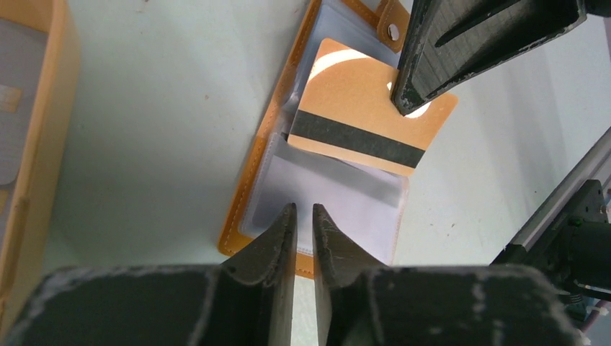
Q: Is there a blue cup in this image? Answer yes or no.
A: no
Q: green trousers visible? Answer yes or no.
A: no
